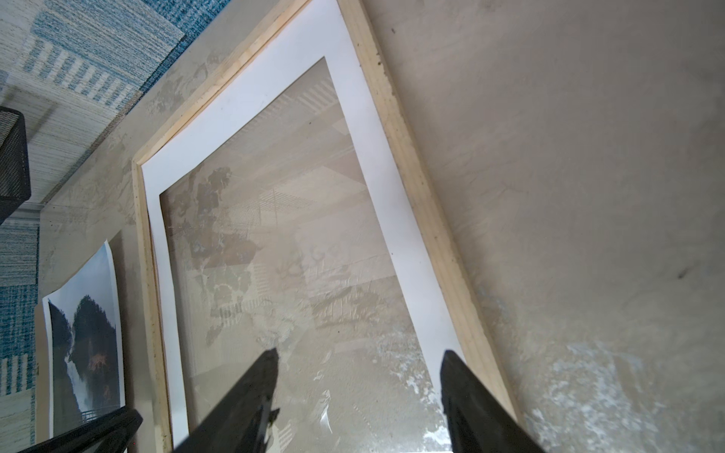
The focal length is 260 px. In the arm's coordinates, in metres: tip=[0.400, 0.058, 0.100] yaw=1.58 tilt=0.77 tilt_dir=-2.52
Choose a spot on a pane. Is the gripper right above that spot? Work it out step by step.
Pane: pixel (285, 279)
Going straight down, the gripper lands at: (417, 322)
Offset right in the image ≈ -0.113 m
Offset up in the image ≈ 0.023 m
Image right, in the arm's axes = (cos(yaw), sin(yaw)) = (cos(1.58), sin(1.58)) = (-0.009, 1.000)
Image up, in the arm's axes = (-sin(yaw), cos(yaw)) = (-1.000, -0.009)
Move = offset right · image right + offset up · image up = -0.113 · (-0.009, 1.000) + 0.023 · (-1.000, -0.009) = (-0.022, -0.113) m
Goal = tip + move = (0.400, 0.058) + (-0.022, -0.113) = (0.378, -0.055) m
Distance to move = √((-0.022)² + (-0.113)²) = 0.115 m
Lined up (within 0.02 m)? 0.115 ≥ 0.02, so no
